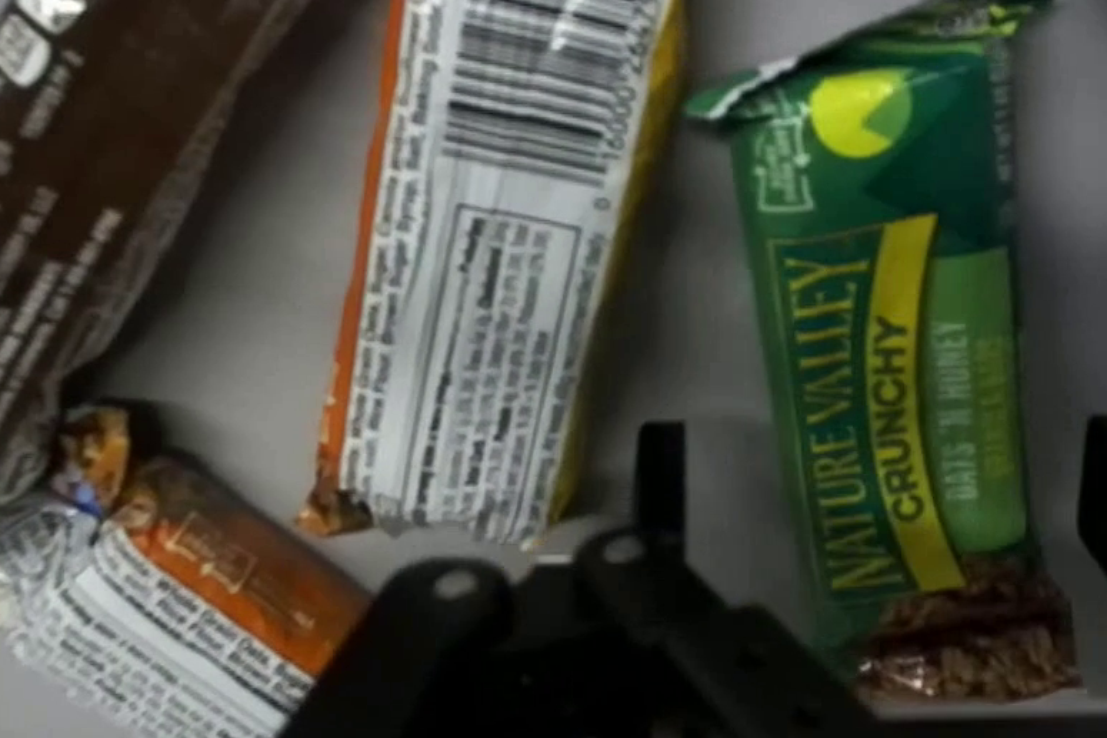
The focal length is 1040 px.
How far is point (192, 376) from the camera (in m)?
0.184
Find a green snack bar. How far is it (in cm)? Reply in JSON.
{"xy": [867, 126], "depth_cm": 14.8}
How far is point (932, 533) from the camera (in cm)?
17.3
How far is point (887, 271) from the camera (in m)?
0.157
